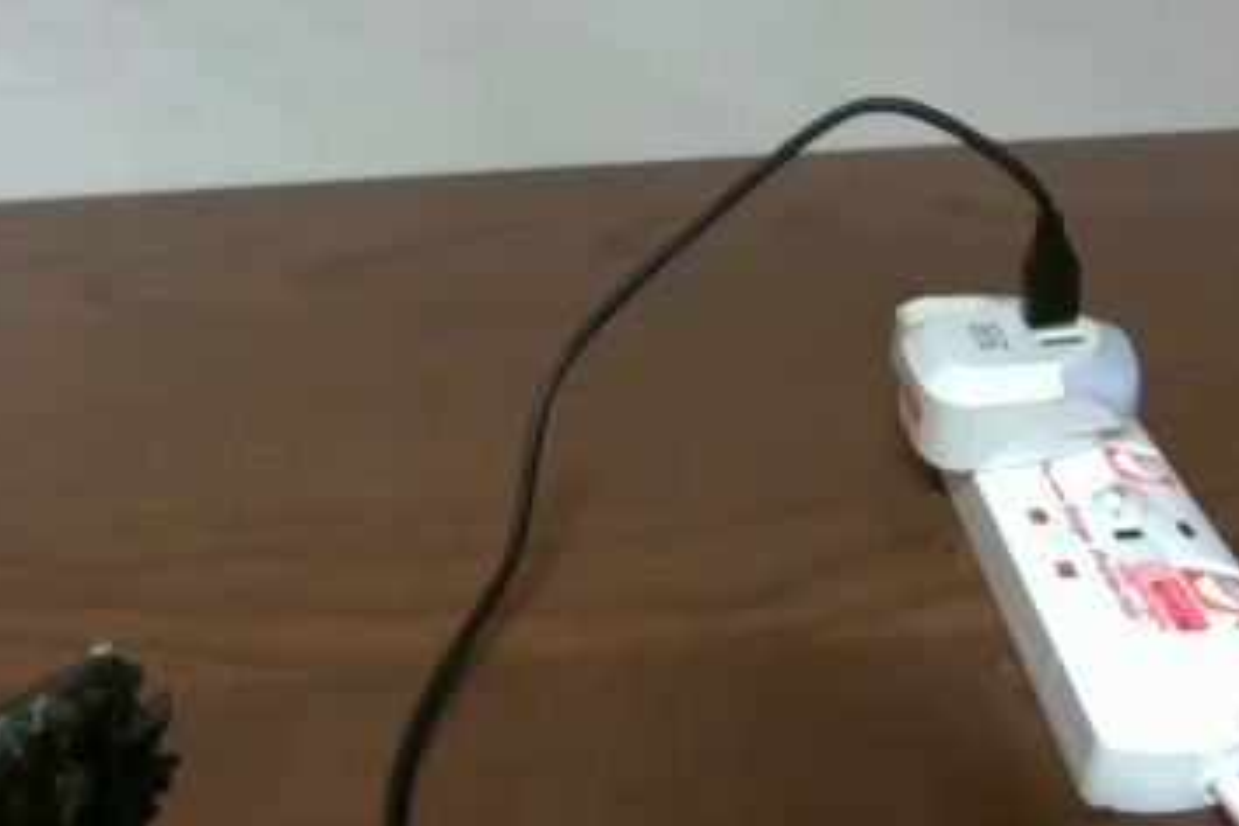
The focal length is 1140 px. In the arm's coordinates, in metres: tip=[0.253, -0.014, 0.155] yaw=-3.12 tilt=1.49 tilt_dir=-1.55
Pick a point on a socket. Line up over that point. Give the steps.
Socket: pixel (1118, 603)
Spot straight below the gripper: below the picture
Offset right in the picture ~ 0.106 m
Offset up in the picture ~ 0.161 m
Picture right, in the arm's axes = (cos(yaw), sin(yaw)) = (cos(-3.12), sin(-3.12)) = (-1.000, -0.022)
Picture up, in the arm's axes = (-sin(yaw), cos(yaw)) = (0.022, -1.000)
Move = offset right * picture right + offset up * picture up = 0.106 * (-1.000, -0.022) + 0.161 * (0.022, -1.000) = (-0.102, -0.163) m
New position = tip + move = (0.253, -0.014) + (-0.102, -0.163) = (0.151, -0.177) m
Distance to move = sqrt((-0.102)**2 + (-0.163)**2) = 0.192 m
Already lined up (within 0.02 m)? 0.192 >= 0.02, so no
